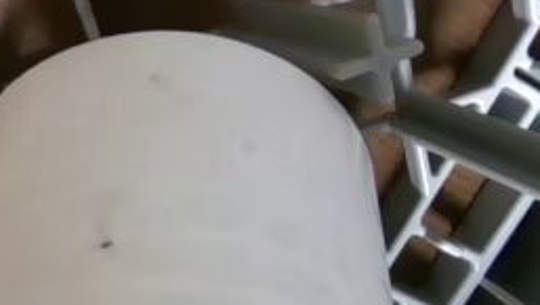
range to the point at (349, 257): 0.09 metres.
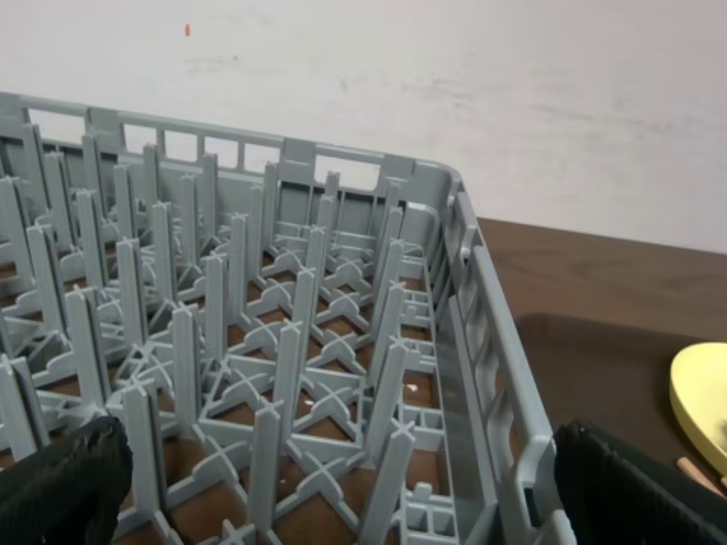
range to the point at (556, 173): 0.60 metres.
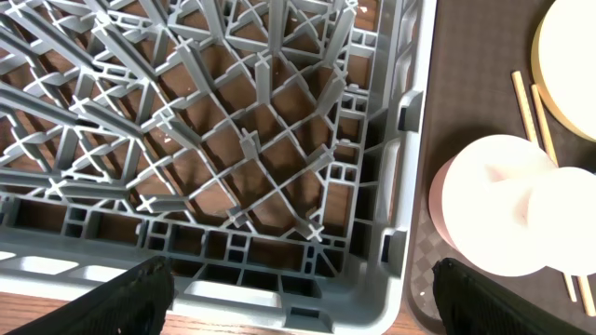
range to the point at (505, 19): 0.33 metres.
